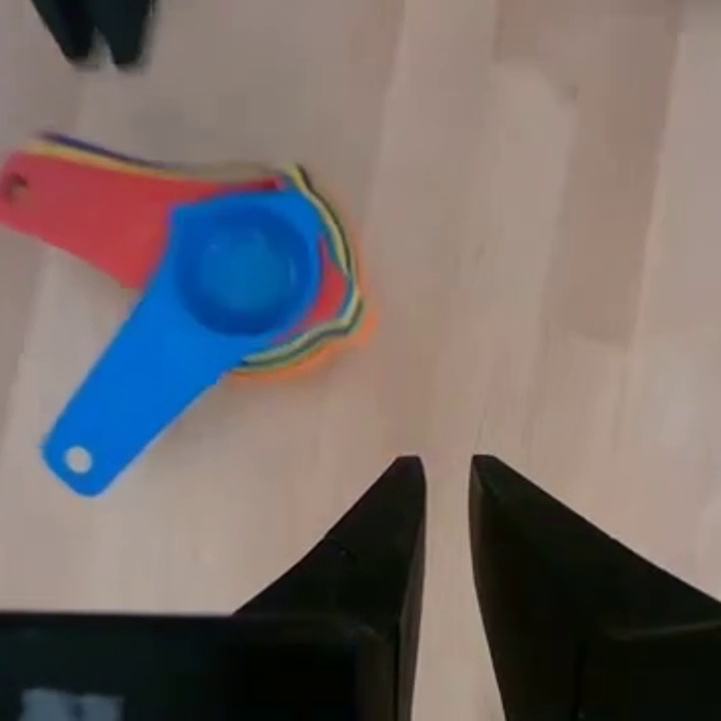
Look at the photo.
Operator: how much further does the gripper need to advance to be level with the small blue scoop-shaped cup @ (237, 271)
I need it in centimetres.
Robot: 14.0 cm
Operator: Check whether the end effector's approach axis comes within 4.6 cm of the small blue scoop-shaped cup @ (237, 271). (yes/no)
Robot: no
